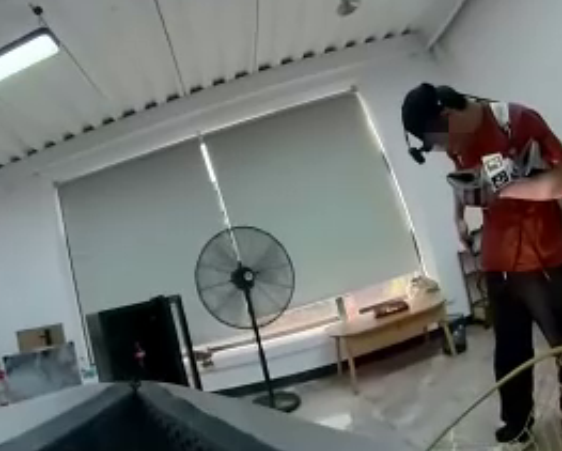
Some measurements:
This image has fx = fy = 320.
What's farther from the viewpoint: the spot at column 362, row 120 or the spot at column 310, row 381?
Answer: spot at column 362, row 120
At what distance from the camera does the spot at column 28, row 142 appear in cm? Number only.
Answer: 250
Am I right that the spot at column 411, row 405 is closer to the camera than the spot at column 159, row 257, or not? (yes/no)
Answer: yes
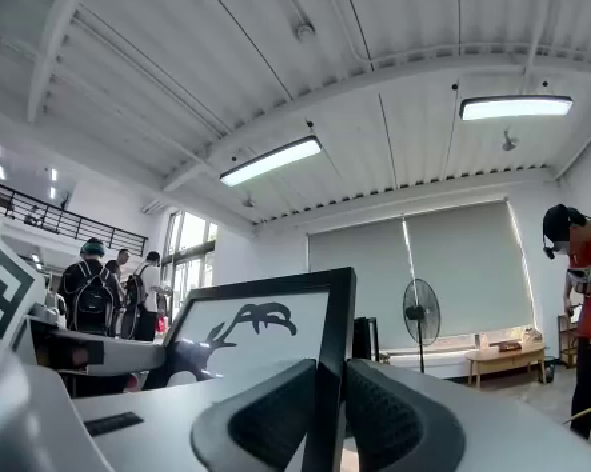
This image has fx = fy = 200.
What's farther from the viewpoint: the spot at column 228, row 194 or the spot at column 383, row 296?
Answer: spot at column 228, row 194
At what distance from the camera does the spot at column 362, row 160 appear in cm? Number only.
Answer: 236
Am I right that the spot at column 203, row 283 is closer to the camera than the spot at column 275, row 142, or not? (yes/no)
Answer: no
